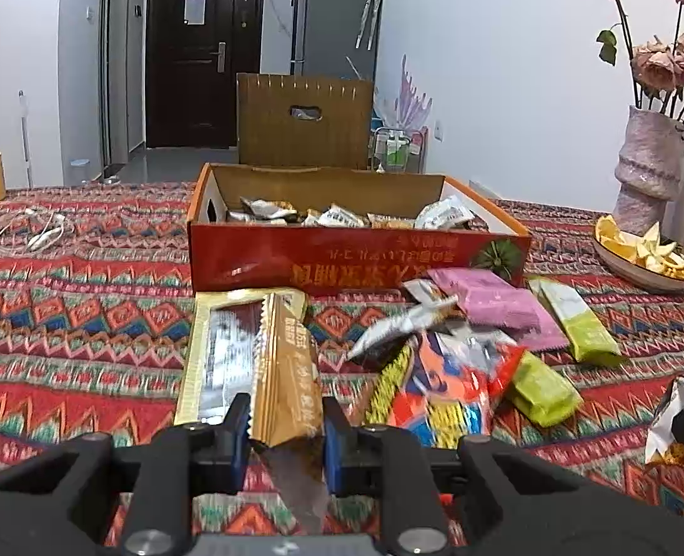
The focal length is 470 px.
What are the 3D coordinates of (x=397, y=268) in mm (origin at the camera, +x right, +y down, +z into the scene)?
(51, -9, 427)

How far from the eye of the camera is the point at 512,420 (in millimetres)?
299

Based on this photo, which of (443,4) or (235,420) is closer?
(235,420)

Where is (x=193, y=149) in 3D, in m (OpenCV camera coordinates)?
(-1.483, -1.316, 4.452)

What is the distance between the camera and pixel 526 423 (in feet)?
0.978

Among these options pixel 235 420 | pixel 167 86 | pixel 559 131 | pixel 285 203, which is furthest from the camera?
pixel 167 86

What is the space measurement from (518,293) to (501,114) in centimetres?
132.4

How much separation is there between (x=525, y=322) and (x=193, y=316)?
0.910 ft

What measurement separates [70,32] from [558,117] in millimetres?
2752

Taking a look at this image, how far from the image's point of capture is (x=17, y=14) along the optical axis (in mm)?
1928

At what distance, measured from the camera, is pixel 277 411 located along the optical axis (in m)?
0.119

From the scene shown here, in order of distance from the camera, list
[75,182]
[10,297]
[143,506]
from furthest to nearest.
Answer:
[75,182], [10,297], [143,506]

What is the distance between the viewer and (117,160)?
3.681 m

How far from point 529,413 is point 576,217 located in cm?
66.5

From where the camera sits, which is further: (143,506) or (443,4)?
(443,4)

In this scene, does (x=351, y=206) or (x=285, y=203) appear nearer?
(x=285, y=203)

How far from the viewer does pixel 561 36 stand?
3.630 feet

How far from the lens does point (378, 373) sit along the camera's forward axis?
0.335 metres

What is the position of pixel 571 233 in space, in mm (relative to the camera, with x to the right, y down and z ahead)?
(385, -75, 713)

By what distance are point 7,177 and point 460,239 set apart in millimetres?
2978

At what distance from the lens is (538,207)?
851mm

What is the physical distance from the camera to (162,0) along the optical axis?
3.861 metres

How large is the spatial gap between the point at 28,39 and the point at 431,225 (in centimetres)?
275.5
